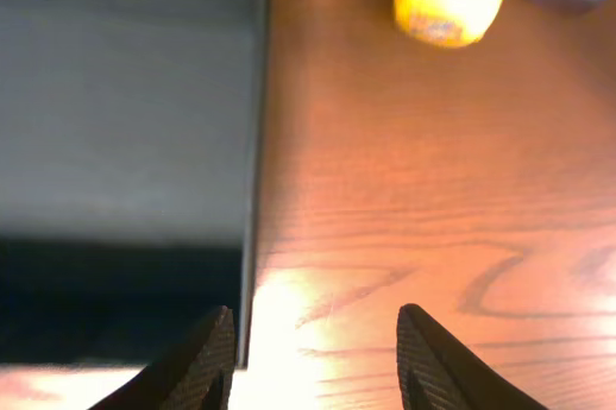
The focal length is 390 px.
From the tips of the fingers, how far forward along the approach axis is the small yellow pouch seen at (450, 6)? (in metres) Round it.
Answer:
about 0.15 metres
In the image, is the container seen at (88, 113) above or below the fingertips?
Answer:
above
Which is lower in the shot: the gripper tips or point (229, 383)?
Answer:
point (229, 383)
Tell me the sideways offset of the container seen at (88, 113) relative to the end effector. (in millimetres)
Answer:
138 millimetres left
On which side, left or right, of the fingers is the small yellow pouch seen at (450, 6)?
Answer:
right
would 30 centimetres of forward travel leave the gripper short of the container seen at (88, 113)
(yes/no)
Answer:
no
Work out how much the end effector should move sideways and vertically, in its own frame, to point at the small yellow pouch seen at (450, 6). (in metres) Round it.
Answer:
0.07 metres right, then 0.08 metres up
